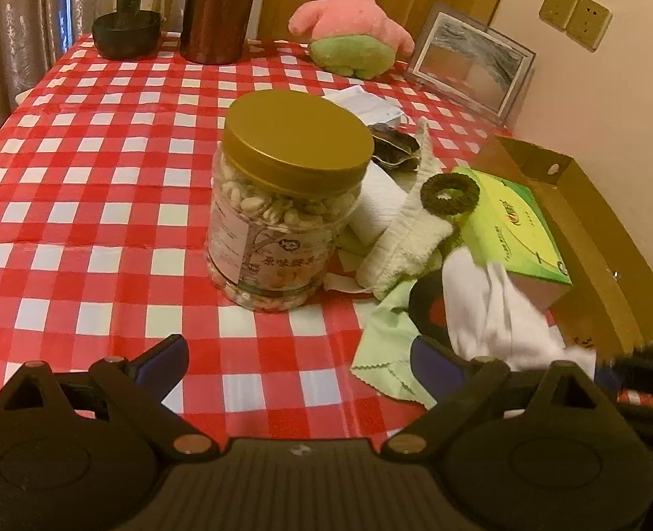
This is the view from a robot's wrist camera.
The extra depth of the brown canister seen at x=216, y=9 over the cream towel seen at x=412, y=233 is 0.154 meters.
The extra depth of the pink starfish plush seen at x=354, y=32 over the nut jar seen at x=289, y=213 is 0.303 meters.
The extra depth of the surface at x=143, y=182 over the pale green cloth seen at x=383, y=346 is 0.051 meters.
The extra depth of the surface at x=69, y=117 over the surface at x=0, y=300 is 0.146 meters.
From the viewpoint of this photo, the surface at x=408, y=144 is 0.316 meters away.
The surface at x=11, y=91 appears at a camera distance of 1.142 meters.
The vector from the nut jar seen at x=289, y=213 to the pink starfish plush seen at x=354, y=32 has a length of 0.468 meters.
